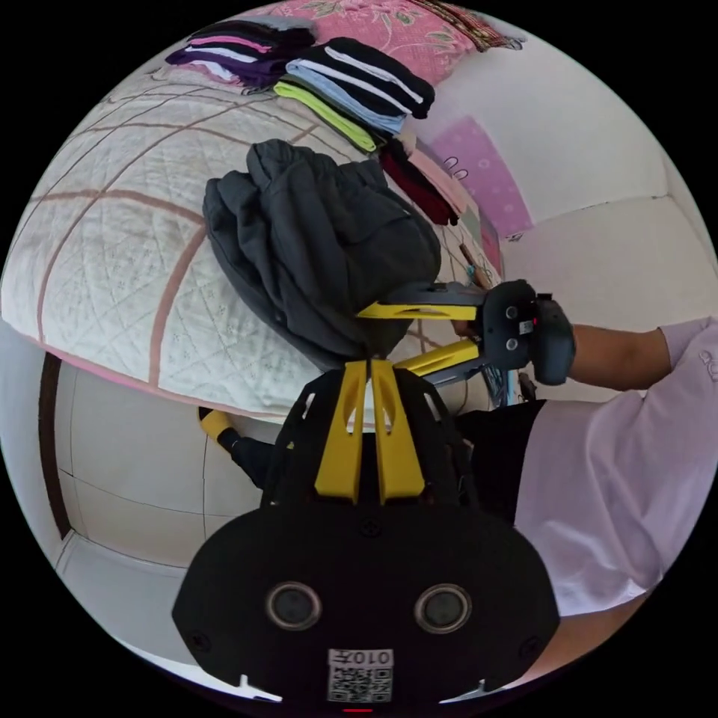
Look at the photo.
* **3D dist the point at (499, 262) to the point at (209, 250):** 198 centimetres
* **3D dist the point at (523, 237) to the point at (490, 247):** 59 centimetres
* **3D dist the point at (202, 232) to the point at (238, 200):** 6 centimetres
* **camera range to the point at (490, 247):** 134 centimetres
